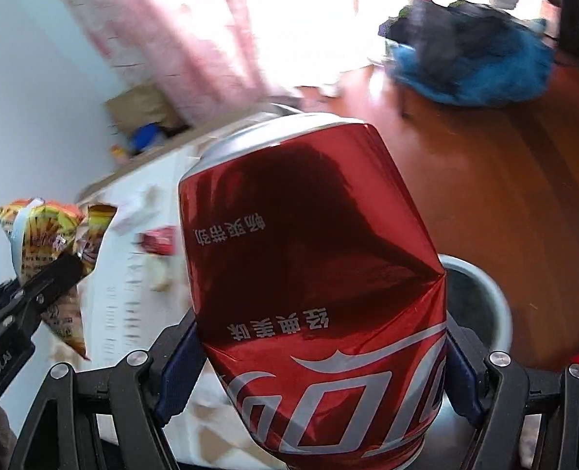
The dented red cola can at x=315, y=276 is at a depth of 7.9 cm.
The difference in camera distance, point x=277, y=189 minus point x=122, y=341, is -32.4 cm.
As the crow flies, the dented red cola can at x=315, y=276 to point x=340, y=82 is 120.0 cm.
